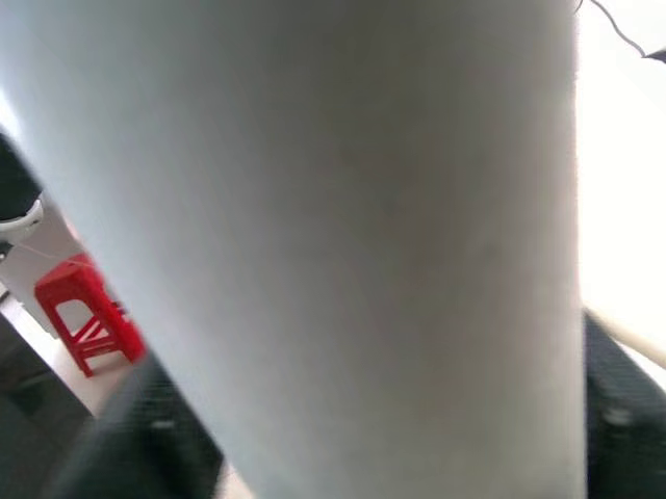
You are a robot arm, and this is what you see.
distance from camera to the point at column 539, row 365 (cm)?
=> Approx. 5.6cm
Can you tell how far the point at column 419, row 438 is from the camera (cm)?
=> Approx. 5.6cm
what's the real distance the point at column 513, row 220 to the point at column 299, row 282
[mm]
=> Approx. 25mm
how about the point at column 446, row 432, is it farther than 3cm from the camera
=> Yes
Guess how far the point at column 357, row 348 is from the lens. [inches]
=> Approx. 1.9in
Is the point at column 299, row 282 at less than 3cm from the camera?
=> No
